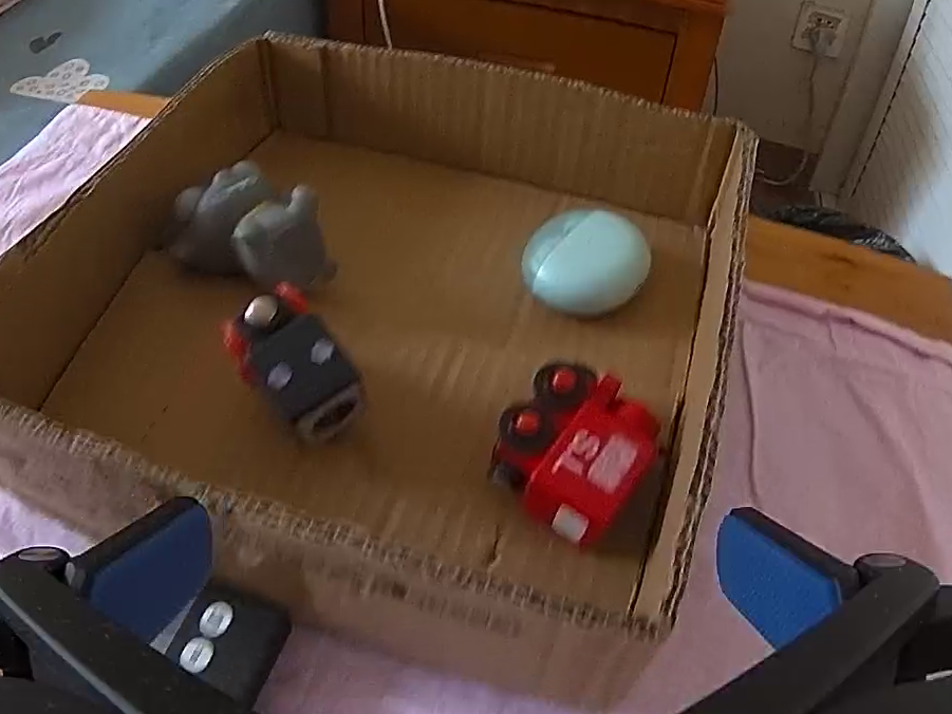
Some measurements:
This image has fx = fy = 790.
Query: Camera stays still; the grey toy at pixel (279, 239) moves. Right or left to be horizontally centred? Return JSON.
Result: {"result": "right"}
Query: From this view, does the red toy train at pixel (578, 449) appear wider than 2.5 cm? Return JSON.
Result: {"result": true}
Query: camera frame: the location of the pink cloth at pixel (854, 425) relative to the light teal ball at pixel (590, 258), as left/right, up/down, forward/back distances? Give it in cm. Positive means left and down and forward. Return JSON.
Result: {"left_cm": -11.8, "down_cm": 7.1, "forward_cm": -0.8}
Query: Fingers open to 7.2 cm. Is the light teal ball too wide for them? Return JSON.
Result: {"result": false}
Query: The grey toy is where the red toy train has to end up. Which way does it move, left or right? Return JSON.
Result: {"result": "left"}
Query: Compared to the grey toy, which way vertically is the red toy train in the image, down or up? Return JSON.
Result: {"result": "down"}
